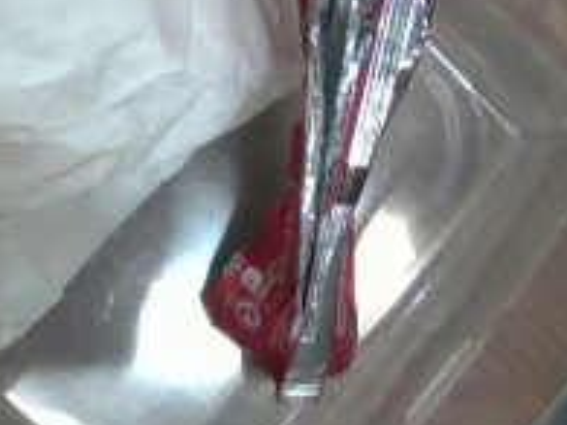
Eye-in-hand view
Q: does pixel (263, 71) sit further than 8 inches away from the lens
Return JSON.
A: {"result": true}
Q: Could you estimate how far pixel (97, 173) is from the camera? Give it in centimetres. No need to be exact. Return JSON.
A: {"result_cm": 23}
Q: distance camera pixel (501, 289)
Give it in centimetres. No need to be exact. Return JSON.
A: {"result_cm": 30}
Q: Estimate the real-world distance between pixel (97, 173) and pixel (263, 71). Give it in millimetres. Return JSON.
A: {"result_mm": 52}
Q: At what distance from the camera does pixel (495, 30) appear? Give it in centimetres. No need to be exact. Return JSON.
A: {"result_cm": 29}
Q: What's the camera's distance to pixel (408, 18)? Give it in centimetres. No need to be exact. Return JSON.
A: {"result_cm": 21}
